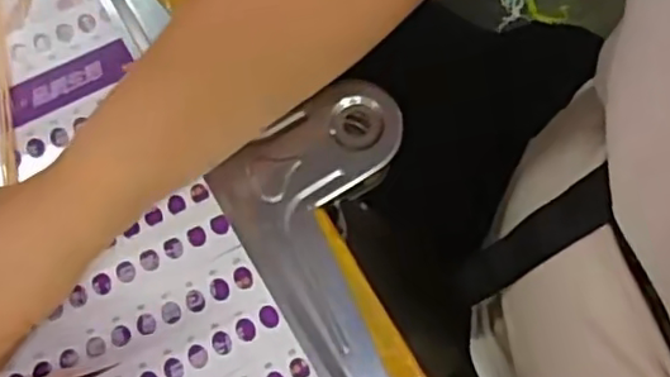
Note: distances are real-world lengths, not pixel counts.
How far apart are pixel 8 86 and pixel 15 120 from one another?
0.069ft

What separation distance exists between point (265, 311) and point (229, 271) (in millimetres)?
28

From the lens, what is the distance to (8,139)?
406 millimetres

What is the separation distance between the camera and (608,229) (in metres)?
0.36

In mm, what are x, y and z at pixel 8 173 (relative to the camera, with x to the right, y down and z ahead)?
(-176, -8, 402)

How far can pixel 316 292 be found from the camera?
1.293ft

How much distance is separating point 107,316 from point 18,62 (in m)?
0.15

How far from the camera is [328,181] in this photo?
1.311 feet

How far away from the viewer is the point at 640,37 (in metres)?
0.31

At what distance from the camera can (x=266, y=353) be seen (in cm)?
38.5

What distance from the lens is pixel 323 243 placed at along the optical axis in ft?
1.30

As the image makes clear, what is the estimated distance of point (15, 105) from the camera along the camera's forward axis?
41.0 centimetres

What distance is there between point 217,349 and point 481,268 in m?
0.15

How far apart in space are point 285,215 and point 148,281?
79 millimetres

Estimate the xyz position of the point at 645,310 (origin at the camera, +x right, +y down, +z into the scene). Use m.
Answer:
(0.141, 0.055, 0.349)

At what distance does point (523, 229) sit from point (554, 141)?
0.253ft

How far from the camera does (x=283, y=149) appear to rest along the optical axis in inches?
15.87

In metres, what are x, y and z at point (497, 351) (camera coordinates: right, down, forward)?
(0.097, 0.097, 0.458)
